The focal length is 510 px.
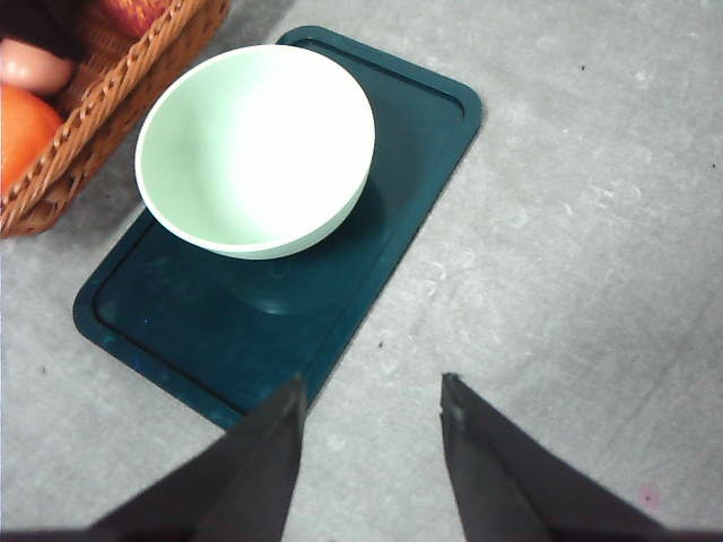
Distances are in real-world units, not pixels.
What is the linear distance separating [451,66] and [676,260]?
0.647 ft

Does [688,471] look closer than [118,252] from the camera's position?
Yes

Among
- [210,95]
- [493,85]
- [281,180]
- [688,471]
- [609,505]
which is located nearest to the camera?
[609,505]

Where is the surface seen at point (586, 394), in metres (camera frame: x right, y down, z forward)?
(0.118, 0.069, 0.282)

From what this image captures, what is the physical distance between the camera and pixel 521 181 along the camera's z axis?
33.1 centimetres

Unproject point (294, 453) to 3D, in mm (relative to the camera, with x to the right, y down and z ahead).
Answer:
(-16, 39, 108)

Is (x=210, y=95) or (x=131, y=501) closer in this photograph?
(x=131, y=501)

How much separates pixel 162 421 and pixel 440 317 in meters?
0.172

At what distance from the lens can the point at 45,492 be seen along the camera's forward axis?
0.287 metres

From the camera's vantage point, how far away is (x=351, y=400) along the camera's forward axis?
0.291 m

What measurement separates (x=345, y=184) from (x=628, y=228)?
17.5 cm

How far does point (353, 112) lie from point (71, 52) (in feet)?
0.710

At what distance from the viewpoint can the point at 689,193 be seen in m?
0.318

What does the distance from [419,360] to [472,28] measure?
24.9cm

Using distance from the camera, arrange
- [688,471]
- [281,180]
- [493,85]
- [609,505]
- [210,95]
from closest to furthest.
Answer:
[609,505] → [688,471] → [210,95] → [281,180] → [493,85]

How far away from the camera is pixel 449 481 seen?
0.272 m

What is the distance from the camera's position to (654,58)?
14.00 inches

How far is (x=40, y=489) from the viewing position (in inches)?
11.34

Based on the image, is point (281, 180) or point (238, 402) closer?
point (238, 402)

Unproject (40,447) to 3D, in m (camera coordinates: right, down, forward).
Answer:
(-0.192, 0.103, 0.296)

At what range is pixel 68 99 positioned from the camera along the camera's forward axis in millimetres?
378

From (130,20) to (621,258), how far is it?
0.357 m

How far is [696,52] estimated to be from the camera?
35.5cm
